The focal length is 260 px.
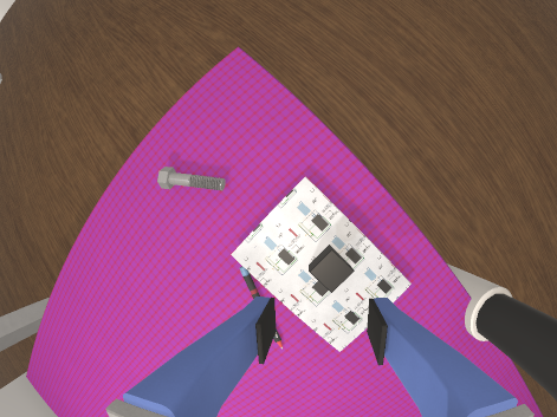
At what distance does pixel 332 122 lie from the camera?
98.4cm

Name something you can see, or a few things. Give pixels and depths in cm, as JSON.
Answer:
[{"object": "bolt", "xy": [187, 180], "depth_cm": 31.9}, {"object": "book", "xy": [299, 245], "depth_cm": 30.7}, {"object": "block", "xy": [330, 268], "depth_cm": 26.9}, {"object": "pen", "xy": [256, 292], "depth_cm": 32.2}]

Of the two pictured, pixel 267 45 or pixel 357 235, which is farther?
pixel 267 45

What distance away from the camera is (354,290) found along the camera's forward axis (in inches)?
11.81

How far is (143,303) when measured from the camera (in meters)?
0.350

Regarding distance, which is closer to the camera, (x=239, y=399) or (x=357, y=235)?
(x=357, y=235)

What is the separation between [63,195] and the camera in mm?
1137

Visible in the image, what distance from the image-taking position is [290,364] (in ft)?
1.070

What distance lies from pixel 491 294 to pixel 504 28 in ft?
5.401

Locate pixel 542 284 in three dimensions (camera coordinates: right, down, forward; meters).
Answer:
(1.393, 0.375, 0.856)

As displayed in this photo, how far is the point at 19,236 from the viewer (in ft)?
3.943

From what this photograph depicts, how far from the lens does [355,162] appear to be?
31.7 centimetres

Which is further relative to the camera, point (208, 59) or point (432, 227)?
point (208, 59)

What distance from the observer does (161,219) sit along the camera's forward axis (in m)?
0.345

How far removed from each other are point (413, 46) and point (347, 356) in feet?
4.097

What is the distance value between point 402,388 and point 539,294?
52.45 inches

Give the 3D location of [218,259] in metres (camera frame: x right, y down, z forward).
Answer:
(-0.080, 0.065, 0.336)

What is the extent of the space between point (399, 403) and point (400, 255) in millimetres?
253
